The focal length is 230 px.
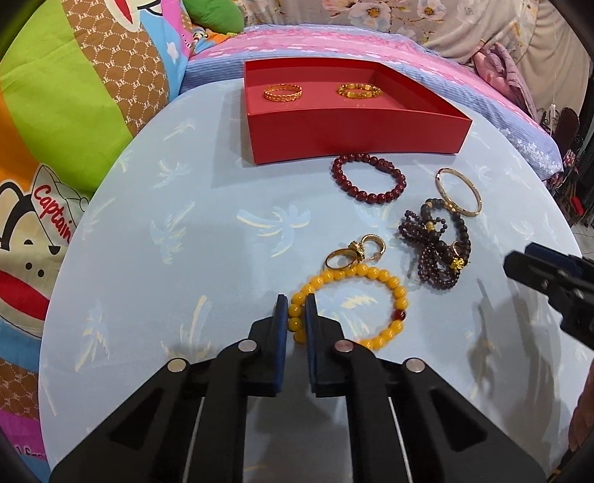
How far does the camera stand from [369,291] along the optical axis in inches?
5.22

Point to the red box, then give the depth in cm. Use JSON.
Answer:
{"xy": [352, 136], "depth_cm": 18.4}

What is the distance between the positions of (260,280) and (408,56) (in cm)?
83.5

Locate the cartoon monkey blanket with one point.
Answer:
(50,109)

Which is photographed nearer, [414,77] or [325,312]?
[325,312]

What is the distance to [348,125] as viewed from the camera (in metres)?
0.174

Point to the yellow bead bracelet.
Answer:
(390, 286)

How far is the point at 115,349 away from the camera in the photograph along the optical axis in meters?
0.103

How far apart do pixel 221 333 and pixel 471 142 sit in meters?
0.380

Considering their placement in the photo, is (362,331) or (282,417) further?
(362,331)

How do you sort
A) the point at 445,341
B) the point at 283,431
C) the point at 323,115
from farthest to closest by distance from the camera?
the point at 323,115 → the point at 445,341 → the point at 283,431

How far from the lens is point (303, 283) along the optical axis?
13.6cm

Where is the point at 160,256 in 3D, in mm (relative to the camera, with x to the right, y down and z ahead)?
(-96, 10, 143)

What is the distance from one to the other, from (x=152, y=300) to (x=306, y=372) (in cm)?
10.4

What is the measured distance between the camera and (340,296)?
0.131 m

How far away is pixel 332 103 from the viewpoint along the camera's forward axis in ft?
0.902

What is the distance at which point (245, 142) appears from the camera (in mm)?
217

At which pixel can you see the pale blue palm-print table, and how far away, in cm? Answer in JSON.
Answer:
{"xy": [205, 237], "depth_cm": 15.2}

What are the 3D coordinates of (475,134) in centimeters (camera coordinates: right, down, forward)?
(29.7, -17.8, 26.8)

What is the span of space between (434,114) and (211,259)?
23.2 centimetres

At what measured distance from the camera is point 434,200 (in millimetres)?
165
